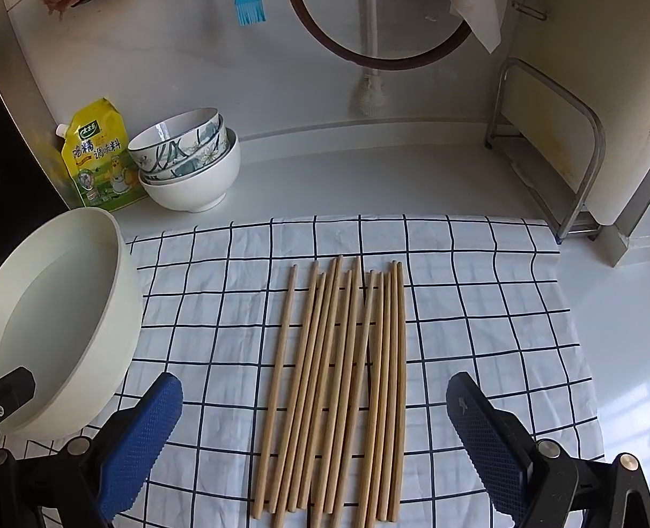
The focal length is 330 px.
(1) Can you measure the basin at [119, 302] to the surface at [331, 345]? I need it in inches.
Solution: Estimated: 7.5 in.
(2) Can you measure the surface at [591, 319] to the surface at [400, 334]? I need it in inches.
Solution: Estimated: 8.8 in.
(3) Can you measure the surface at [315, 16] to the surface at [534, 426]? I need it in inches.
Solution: Estimated: 19.5 in.
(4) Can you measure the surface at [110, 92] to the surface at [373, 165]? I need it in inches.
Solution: Estimated: 15.5 in.
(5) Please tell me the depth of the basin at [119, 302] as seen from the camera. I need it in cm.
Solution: It's roughly 24.6 cm from the lens.
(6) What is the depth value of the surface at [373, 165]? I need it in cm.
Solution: I'd say 44.4 cm.
